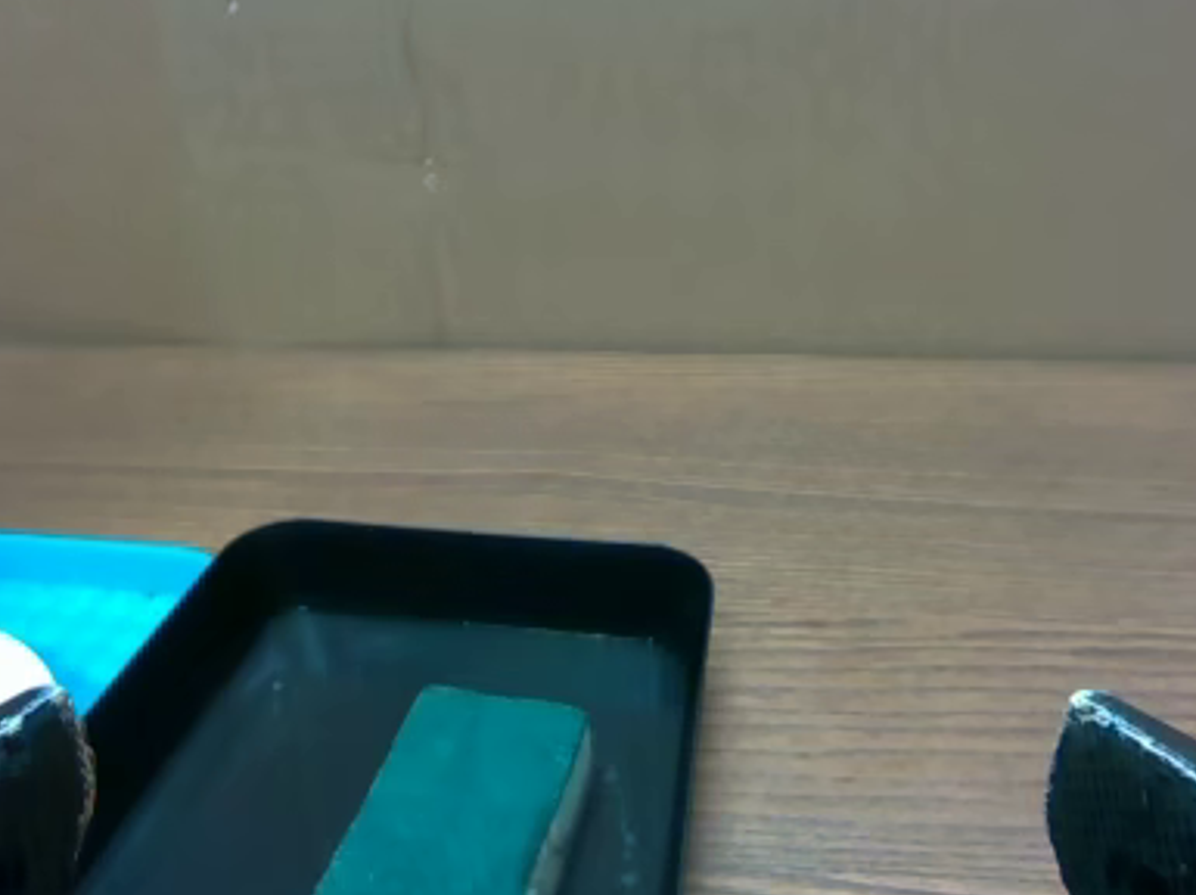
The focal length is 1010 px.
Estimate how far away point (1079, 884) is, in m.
0.090
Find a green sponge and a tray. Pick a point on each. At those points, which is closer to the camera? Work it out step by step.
Green sponge: at (451, 856), depth ≈ 26.7 cm
Tray: at (340, 613), depth ≈ 40.3 cm
Depths: 26.7 < 40.3
Answer: green sponge
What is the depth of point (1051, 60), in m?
0.522
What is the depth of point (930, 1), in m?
0.519
